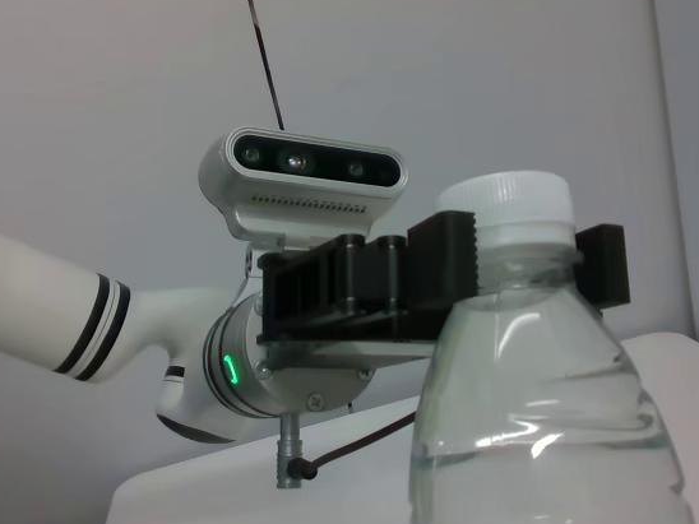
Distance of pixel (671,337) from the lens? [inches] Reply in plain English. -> The depth of pixel (671,337) is 32 inches.
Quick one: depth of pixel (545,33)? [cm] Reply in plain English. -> The z-distance from the camera to pixel (545,33) is 76 centimetres.
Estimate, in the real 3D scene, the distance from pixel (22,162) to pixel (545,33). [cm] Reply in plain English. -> The vector from pixel (22,162) to pixel (545,33) has a length of 51 centimetres.
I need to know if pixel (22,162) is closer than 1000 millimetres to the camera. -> yes
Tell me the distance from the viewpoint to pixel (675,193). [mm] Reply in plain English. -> From the viewpoint of this photo, pixel (675,193) is 807 millimetres away.
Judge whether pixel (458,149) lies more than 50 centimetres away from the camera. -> yes
